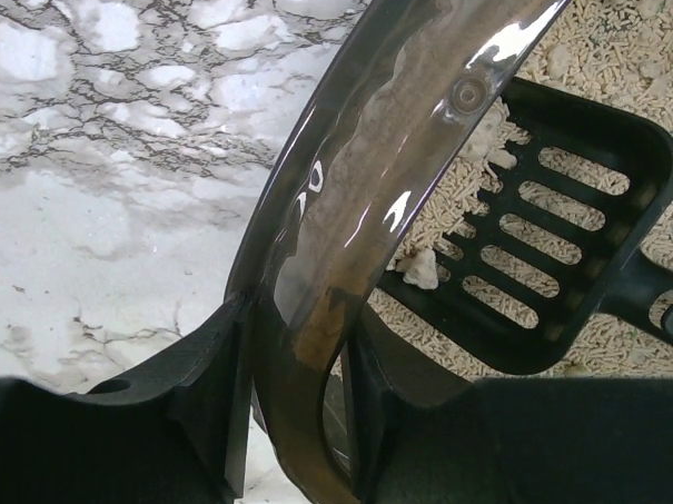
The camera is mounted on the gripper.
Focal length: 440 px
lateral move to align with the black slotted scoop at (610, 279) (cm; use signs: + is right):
11.1
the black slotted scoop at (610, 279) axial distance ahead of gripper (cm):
0.9
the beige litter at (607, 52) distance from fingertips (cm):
15.7
